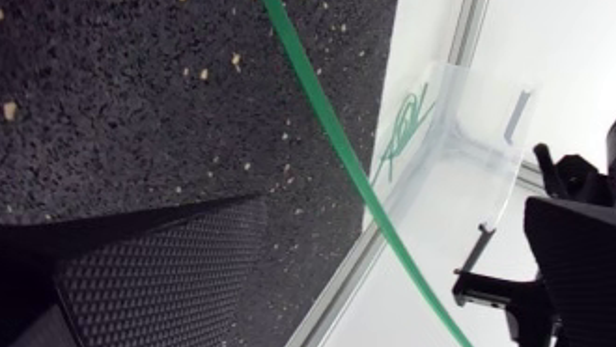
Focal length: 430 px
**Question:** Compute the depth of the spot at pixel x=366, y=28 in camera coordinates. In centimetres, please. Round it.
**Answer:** 32 cm

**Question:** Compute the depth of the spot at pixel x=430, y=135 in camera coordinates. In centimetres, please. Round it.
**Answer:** 69 cm

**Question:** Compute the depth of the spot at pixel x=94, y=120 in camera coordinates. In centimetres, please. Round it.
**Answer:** 14 cm

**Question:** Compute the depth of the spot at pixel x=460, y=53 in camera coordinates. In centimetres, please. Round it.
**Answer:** 71 cm

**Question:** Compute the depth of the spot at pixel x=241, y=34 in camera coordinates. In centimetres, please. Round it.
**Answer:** 19 cm

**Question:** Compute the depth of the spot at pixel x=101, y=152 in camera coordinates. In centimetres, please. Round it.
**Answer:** 15 cm

